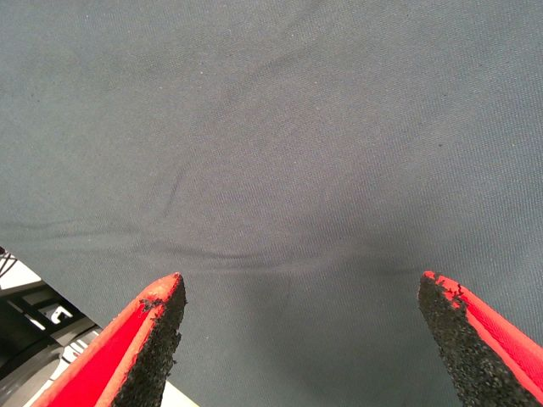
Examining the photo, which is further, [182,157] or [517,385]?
[182,157]

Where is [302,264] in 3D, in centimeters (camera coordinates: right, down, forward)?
(1.4, 2.8, 16.4)

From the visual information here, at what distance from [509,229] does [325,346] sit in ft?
0.342

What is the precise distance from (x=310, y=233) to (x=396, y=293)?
0.051m

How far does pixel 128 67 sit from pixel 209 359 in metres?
0.160

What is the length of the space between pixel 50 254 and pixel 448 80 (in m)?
0.224

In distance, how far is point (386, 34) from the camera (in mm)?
142

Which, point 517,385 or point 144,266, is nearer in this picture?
point 517,385

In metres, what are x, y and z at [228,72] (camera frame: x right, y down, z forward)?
(-0.022, -0.065, 0.154)

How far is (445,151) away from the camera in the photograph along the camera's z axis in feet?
0.479

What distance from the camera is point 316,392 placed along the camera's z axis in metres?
0.174

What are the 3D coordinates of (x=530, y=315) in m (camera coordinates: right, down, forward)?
(0.120, 0.050, 0.152)

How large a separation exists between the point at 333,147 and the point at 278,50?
2.02 inches

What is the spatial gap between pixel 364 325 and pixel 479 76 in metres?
0.126

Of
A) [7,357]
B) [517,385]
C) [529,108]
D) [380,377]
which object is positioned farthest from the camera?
[7,357]

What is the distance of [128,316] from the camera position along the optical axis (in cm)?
7.3

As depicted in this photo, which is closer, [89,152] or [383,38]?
[383,38]

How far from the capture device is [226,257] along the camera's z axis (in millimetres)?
170

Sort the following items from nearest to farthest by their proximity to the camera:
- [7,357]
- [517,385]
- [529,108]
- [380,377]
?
[517,385], [529,108], [380,377], [7,357]

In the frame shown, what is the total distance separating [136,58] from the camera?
159 millimetres

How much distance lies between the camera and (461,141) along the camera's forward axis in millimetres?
145

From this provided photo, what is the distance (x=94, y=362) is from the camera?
6.2cm

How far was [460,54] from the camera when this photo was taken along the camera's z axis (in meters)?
0.139
